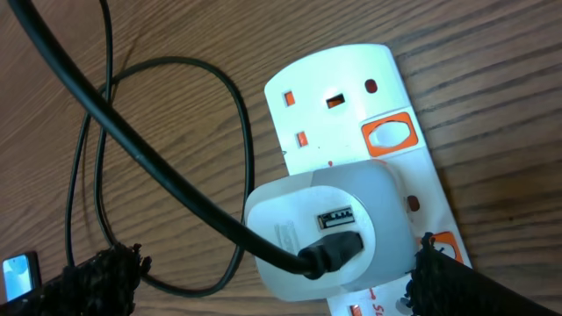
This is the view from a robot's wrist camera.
How far is pixel [263, 54] located from pixel [241, 122]? (Unit: millimeters) Roughly is fine.
46mm
How far is pixel [38, 203] located from pixel [443, 21]? (Unit: millimeters) Roughly is fine.
428mm
How far is pixel [145, 294] located from pixel [485, 296]? (Unit: millimeters) Roughly is fine.
255mm
Pixel [145, 294] — depth? (Unit: millimeters) Roughly is fine.
242mm
At what distance from the camera does pixel [384, 61] appear? (Unit: millimeters) Roughly is fine.
129mm
Which is farther out, pixel [443, 21] or pixel [485, 296]?
Pixel [443, 21]
